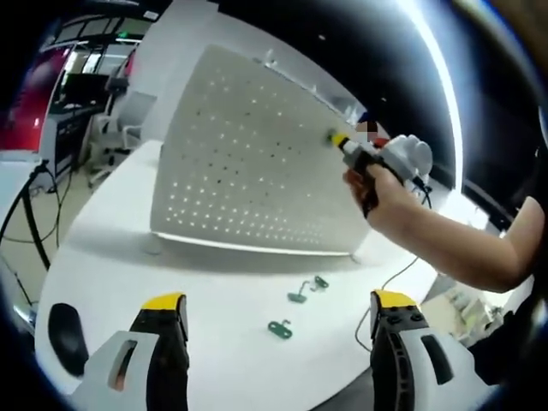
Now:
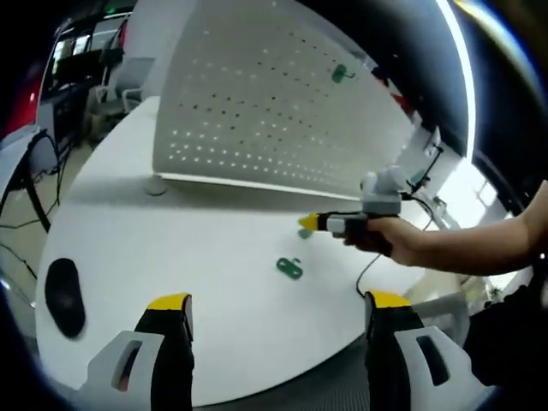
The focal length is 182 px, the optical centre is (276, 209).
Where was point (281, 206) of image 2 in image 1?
[271, 270]
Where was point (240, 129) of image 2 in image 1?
[233, 197]
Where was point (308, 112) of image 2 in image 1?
[299, 180]
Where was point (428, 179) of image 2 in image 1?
hidden
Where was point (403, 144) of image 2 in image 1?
hidden
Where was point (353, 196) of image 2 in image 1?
[342, 253]
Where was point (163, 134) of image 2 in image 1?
[160, 196]
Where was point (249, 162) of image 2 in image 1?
[241, 227]
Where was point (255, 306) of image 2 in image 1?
[246, 363]
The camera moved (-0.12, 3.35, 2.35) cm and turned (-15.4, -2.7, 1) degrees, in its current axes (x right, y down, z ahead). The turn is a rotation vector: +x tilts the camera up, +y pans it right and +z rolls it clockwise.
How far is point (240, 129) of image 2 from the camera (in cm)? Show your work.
In image 1: (233, 197)
Lens distortion: too large to triangulate
Estimated depth ≈ 30.9 cm
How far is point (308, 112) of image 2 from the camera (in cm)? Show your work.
In image 1: (299, 180)
Lens distortion: too large to triangulate
Estimated depth ≈ 32.9 cm
